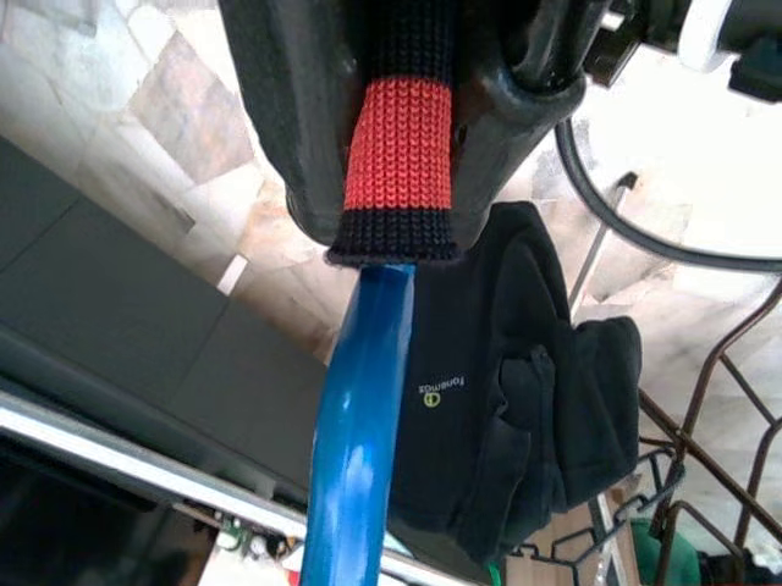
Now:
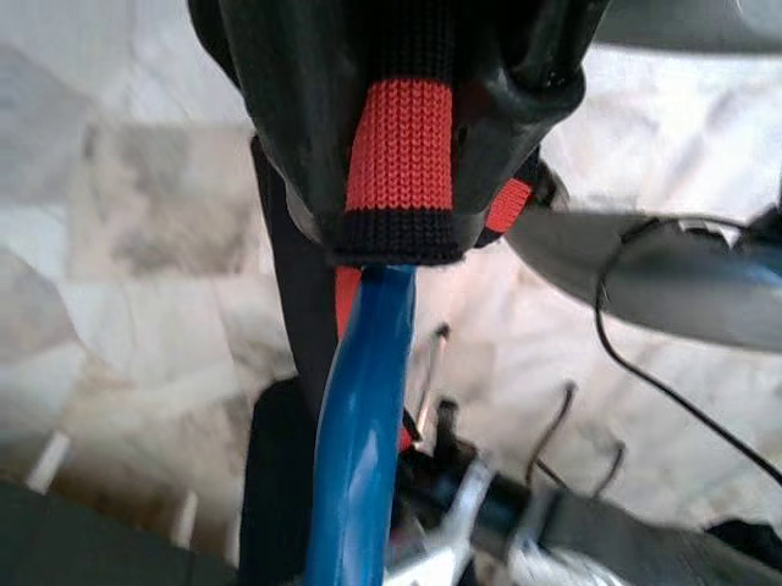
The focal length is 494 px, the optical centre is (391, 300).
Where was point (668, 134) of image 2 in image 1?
out of view
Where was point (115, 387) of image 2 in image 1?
[285, 214]
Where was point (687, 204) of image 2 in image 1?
out of view
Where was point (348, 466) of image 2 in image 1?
moved
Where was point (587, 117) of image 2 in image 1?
out of view
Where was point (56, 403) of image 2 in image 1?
[237, 224]
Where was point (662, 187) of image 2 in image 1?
out of view
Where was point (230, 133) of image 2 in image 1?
out of view
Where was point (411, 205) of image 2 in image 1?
moved
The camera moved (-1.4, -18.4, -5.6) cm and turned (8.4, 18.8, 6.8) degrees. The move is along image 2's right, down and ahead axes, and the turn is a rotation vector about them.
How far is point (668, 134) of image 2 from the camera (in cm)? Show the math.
Match in image 1: out of view, so can't triangulate
Estimated depth ≈ 95.8 cm
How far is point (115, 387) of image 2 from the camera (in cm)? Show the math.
Match in image 1: (285, 214)
Lens distortion: small
Corrected for the turn = (285, 214) rotated by (-8.4, -18.8, -6.8) degrees = (92, 306)
Parallax in y = 306 - 387 = -81 px
Pixels from centre = 306 - 300 = 6 px
Depth = (focal length × move down - pixels from centre × move ahead) / parallax = (494 × (-18.4) - 6 × (-5.6)) / (-81) = (-9089.6 - (-33.6)) / (-81) = -9056 / (-81) = 111.8 cm
